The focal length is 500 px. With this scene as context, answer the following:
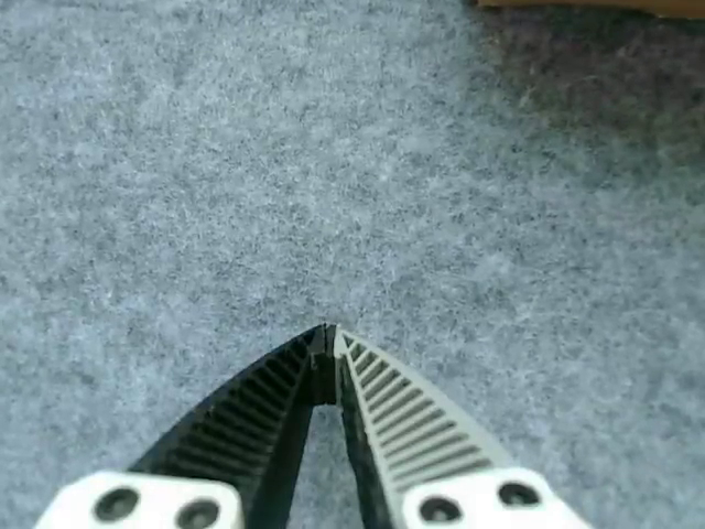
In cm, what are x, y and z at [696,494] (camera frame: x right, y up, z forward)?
(8.4, -5.6, 11.8)

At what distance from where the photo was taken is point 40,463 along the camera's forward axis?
12.8 centimetres

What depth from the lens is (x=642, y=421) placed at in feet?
0.39

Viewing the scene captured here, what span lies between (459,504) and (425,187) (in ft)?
0.26

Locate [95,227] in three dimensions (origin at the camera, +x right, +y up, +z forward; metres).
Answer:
(-0.066, 0.008, 0.132)

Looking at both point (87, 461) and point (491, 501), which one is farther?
point (87, 461)

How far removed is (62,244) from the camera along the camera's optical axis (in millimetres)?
132

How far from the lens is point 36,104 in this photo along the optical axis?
0.447 feet

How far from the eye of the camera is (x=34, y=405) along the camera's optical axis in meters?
0.13

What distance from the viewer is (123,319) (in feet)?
0.42

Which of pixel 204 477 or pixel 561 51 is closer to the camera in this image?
pixel 204 477

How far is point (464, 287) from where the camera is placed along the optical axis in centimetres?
12.5

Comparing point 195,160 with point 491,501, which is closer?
point 491,501

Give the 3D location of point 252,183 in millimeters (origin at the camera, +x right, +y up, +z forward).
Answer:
(-24, 20, 131)

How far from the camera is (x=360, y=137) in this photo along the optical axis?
0.13m

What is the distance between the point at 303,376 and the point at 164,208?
60 mm

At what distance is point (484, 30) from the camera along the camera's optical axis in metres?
0.13

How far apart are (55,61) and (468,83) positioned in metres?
0.11

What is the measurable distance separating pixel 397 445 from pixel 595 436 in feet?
0.20

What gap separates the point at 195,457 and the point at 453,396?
0.07m
